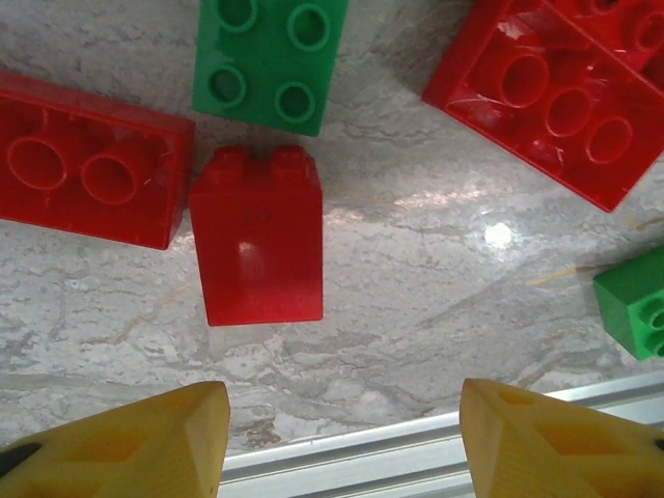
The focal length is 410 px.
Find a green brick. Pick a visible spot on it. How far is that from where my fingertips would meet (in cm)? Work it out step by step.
Where the fingertips would meet: pixel (342, 402), depth: about 9.3 cm
Green brick: pixel (266, 56), depth: about 9.2 cm
Forward = object depth - fingertip depth = 9.2 - 9.3 = -0.1 cm
Right of the fingertips: about -1.7 cm
Down from the fingertips: about -7.9 cm
Distance = sqrt(forward^2 + right^2 + down^2) = sqrt((-0.1)^2 + (-1.7)^2 + (-7.9)^2) = 8.1 cm
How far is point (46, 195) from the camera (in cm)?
10.3
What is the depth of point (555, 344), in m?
0.173
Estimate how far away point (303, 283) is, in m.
0.110
